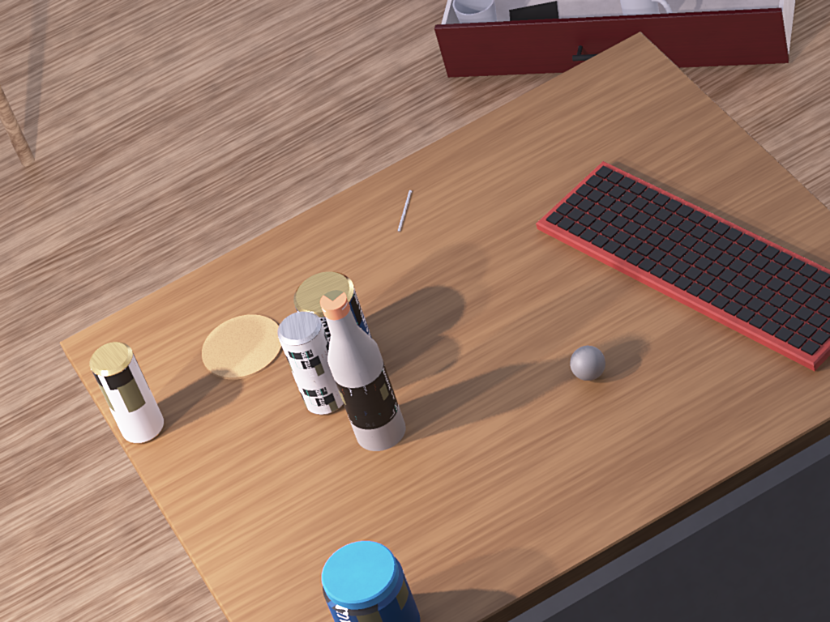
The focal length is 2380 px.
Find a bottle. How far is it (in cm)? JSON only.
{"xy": [361, 377], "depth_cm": 269.9}
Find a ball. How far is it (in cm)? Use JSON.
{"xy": [588, 363], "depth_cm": 276.3}
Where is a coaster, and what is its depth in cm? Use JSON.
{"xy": [241, 347], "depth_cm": 295.2}
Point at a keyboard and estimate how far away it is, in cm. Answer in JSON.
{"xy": [699, 261], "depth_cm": 286.1}
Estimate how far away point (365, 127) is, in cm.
447.2
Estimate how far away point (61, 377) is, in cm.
419.8
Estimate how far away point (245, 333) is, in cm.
296.8
